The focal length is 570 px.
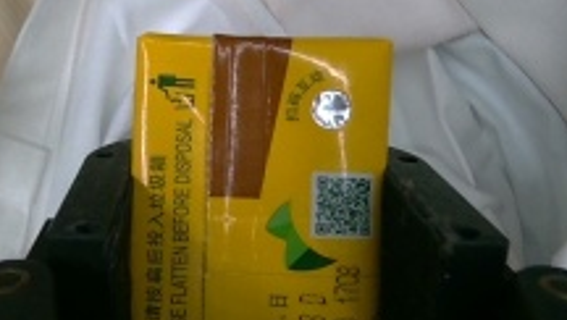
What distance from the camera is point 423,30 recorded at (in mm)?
231

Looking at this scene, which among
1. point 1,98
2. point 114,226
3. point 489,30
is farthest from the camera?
point 489,30

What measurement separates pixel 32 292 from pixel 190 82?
36mm

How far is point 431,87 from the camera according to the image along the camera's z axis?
248mm

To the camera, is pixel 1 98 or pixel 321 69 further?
pixel 1 98

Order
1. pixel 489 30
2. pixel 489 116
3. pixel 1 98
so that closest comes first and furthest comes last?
pixel 1 98 → pixel 489 30 → pixel 489 116

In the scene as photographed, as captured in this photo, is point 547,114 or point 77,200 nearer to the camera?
point 77,200

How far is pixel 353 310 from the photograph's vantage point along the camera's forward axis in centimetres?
8.6

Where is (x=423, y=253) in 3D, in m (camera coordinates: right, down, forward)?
(0.017, 0.012, 0.075)

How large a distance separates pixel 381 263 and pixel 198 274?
27 millimetres

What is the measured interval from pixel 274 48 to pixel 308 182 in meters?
0.020

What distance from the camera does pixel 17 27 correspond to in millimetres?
227

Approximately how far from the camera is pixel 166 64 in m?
0.080

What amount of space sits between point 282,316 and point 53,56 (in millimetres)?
175

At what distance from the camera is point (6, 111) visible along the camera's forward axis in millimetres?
215

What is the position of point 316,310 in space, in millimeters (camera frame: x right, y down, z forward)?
(4, 22, 85)

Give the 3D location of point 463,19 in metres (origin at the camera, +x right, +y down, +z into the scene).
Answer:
(0.069, -0.055, 0.236)

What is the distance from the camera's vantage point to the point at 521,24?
22.4cm

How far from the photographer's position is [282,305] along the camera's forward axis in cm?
8.4

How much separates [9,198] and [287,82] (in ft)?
0.584

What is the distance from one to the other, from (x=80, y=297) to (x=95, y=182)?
0.018 metres

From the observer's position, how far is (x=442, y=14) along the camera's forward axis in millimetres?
232

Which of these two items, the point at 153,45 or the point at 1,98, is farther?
the point at 1,98
